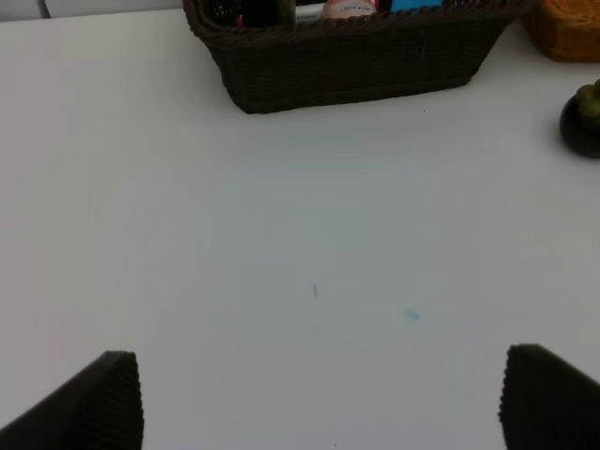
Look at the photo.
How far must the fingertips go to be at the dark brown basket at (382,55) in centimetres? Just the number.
40.4
